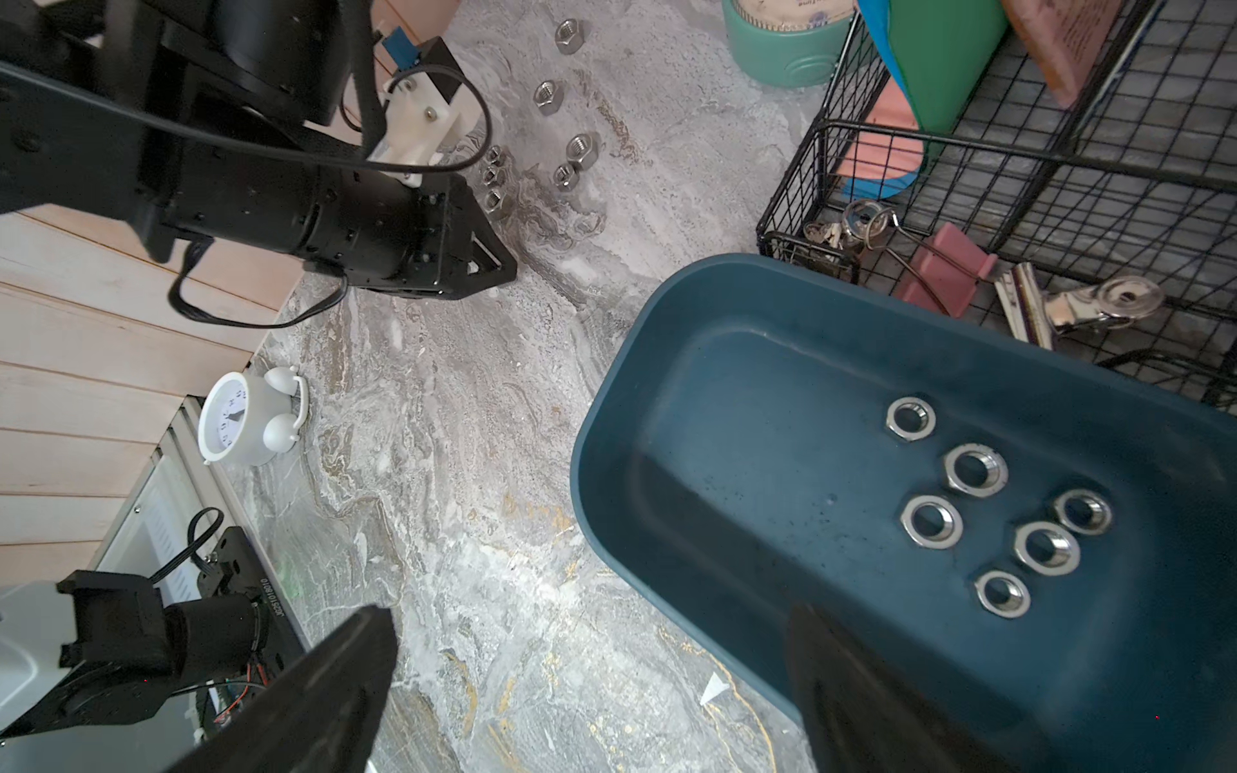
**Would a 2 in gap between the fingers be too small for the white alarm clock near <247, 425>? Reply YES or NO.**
YES.

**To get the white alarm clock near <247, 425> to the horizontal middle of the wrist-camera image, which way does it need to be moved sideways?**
right

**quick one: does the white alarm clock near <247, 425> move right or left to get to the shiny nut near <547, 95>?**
right

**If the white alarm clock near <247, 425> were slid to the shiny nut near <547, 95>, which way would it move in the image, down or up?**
up

